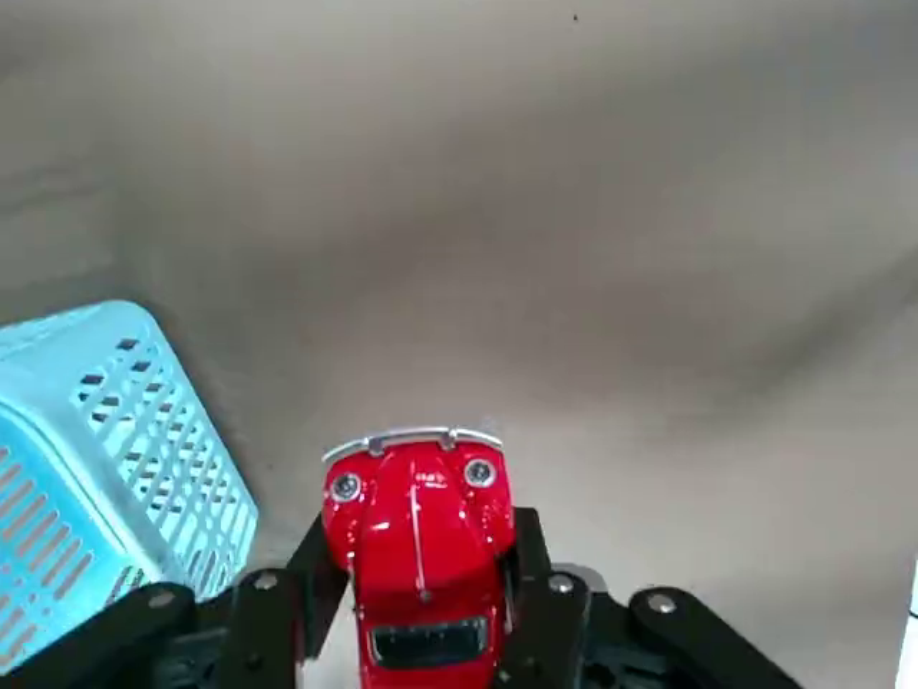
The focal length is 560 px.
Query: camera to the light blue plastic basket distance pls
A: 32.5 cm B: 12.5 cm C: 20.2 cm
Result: A
